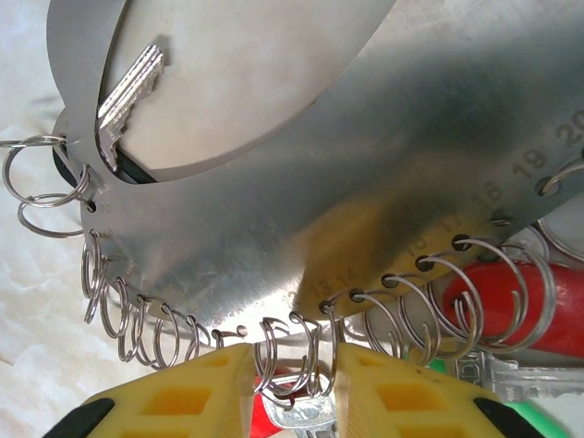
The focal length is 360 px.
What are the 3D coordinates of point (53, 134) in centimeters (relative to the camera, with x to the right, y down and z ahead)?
(-8.0, -2.8, 12.1)

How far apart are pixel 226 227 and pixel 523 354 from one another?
0.270ft

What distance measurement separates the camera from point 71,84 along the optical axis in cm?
11.2

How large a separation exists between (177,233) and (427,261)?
0.07 metres

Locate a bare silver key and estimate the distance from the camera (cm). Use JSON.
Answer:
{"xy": [130, 90], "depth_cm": 10.5}

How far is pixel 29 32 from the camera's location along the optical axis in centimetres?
11.2

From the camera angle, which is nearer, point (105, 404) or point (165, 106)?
point (105, 404)

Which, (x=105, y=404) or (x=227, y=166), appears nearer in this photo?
(x=105, y=404)

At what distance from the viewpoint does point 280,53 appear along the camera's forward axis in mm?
87

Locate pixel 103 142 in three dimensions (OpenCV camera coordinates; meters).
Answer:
(-0.059, -0.024, 0.113)

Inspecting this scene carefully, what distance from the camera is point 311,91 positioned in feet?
0.28

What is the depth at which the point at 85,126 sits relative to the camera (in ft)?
0.38

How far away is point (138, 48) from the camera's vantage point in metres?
0.10

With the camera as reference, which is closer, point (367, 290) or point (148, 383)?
point (148, 383)

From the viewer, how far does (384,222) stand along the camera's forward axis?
0.09 m

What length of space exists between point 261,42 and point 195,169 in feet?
0.13

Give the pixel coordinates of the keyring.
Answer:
[274, 182]

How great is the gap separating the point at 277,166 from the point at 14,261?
0.13 metres

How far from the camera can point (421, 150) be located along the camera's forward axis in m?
0.08
